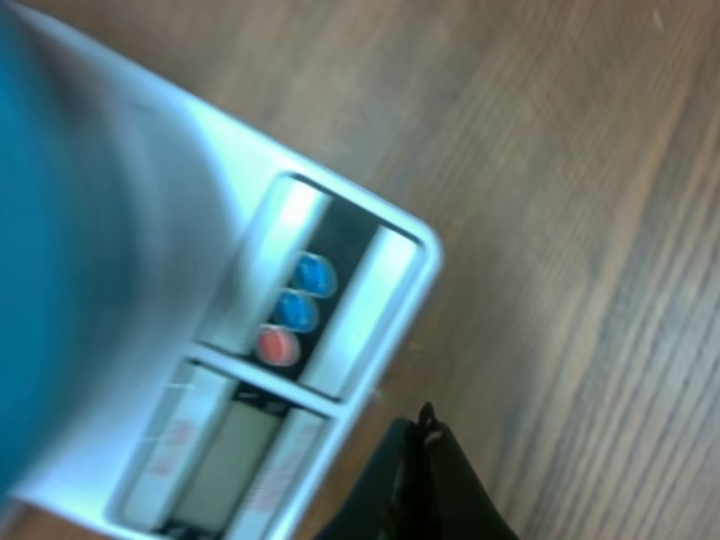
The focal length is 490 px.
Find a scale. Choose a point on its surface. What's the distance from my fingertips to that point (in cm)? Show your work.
Where the fingertips would meet: at (419, 443), depth ≈ 9.5 cm
Scale: at (288, 267), depth ≈ 17.0 cm
Forward = object depth - fingertip depth = 17.0 - 9.5 = 7.5 cm
Right of the fingertips ≈ -4.6 cm
Down from the fingertips ≈ -3.5 cm
Distance = √(forward² + right² + down²) = √(7.5² + (-4.6)² + (-3.5)²) = 9.5 cm
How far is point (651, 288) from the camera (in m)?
0.20
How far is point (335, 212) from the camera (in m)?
0.17
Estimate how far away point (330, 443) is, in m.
0.18
